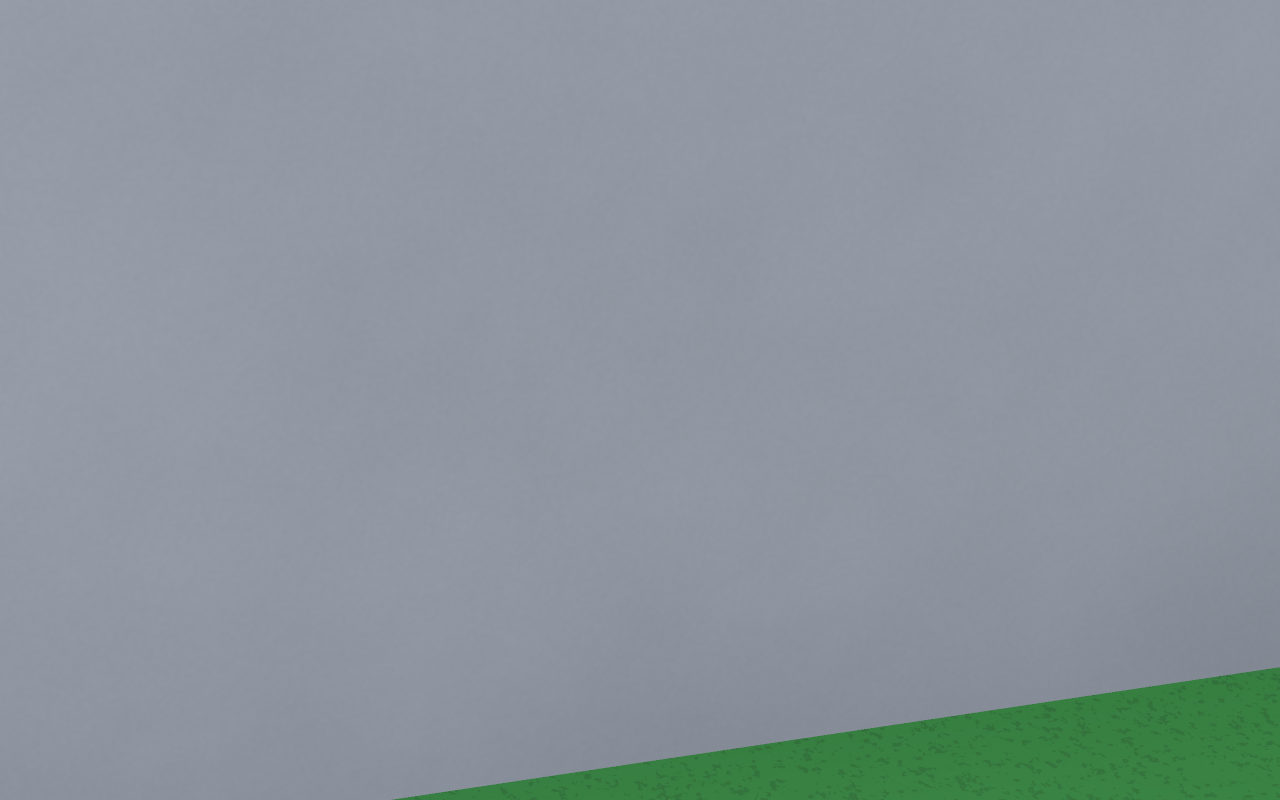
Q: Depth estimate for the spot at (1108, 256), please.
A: About 61.0 centimetres from the camera.
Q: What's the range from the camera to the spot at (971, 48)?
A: 58.4 centimetres, roughly.
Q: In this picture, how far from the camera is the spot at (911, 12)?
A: 57.7 centimetres, roughly.
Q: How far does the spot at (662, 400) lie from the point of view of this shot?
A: Somewhere near 59.1 centimetres.
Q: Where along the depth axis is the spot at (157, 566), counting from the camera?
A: About 57.0 centimetres.
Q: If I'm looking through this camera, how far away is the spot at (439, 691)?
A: 59.9 centimetres from the camera.
